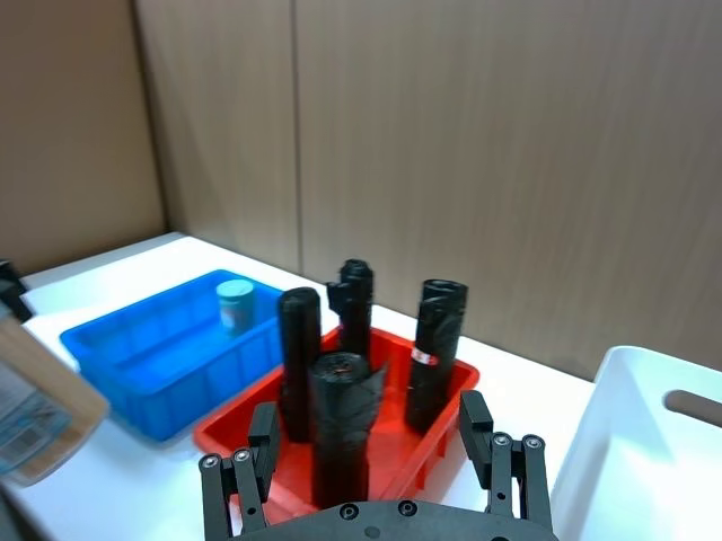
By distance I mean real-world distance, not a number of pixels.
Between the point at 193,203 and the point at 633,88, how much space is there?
786 mm

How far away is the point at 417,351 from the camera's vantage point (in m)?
0.45

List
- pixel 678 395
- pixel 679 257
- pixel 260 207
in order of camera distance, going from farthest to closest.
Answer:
pixel 260 207, pixel 678 395, pixel 679 257

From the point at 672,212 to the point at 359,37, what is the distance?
43.4cm

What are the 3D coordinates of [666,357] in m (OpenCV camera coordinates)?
(0.292, 0.083, 0.418)

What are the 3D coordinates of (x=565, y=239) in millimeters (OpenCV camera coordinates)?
(247, -38, 527)

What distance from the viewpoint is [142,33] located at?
0.82 metres

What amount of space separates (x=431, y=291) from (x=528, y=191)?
8.05 inches

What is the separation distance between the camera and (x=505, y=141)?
0.53m

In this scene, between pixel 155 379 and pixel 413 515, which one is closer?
pixel 413 515

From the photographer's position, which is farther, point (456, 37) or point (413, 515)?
point (456, 37)

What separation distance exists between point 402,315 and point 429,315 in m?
0.28

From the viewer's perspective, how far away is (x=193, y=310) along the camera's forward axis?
2.085ft

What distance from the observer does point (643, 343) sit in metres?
0.52

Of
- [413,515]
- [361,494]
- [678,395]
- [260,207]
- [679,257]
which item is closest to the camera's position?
[413,515]

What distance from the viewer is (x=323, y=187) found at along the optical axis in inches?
28.22

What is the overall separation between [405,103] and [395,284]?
26.9 cm

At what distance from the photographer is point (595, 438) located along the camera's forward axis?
45.8 centimetres

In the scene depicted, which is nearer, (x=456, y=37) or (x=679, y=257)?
(x=679, y=257)

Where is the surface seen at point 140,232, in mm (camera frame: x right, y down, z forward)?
(-469, -83, 951)

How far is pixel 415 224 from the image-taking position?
0.64 meters

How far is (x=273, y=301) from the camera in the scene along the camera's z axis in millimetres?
603

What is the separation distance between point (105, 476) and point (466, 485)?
1.128ft
